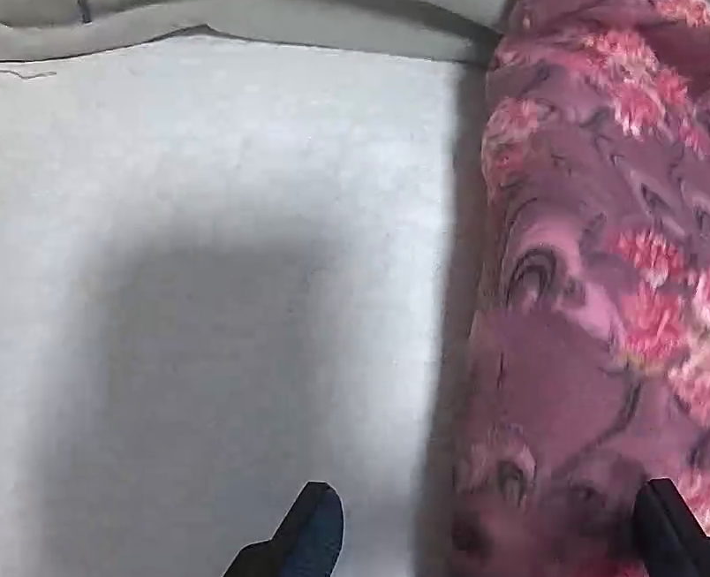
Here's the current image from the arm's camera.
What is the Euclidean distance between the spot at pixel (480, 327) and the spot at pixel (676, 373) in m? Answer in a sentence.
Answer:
The segment joining the spot at pixel (480, 327) and the spot at pixel (676, 373) has a length of 0.056 m.
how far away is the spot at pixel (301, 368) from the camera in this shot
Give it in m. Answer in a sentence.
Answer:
In camera coordinates, the spot at pixel (301, 368) has a depth of 0.161 m.
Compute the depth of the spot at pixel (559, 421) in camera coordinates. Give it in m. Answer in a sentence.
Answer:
Relative to the camera, the spot at pixel (559, 421) sits at a depth of 0.121 m.
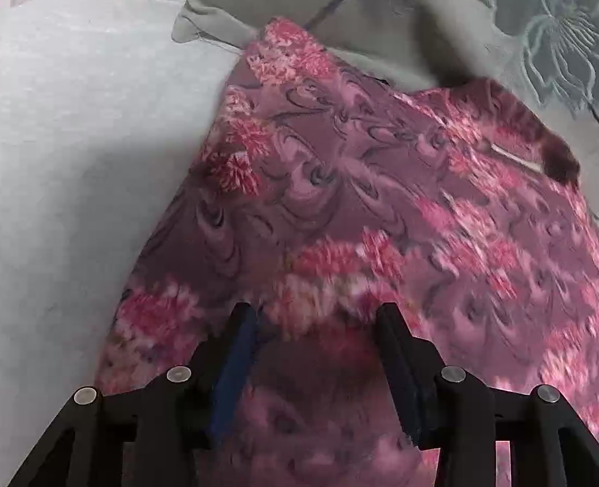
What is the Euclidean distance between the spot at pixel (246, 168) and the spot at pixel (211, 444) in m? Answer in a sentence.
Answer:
The segment joining the spot at pixel (246, 168) and the spot at pixel (211, 444) has a length of 0.117 m.
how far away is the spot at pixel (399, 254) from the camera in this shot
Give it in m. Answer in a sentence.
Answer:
In camera coordinates, the spot at pixel (399, 254) has a depth of 0.151 m.
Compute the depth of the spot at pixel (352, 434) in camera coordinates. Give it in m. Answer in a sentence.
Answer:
Relative to the camera, the spot at pixel (352, 434) sits at a depth of 0.110 m.
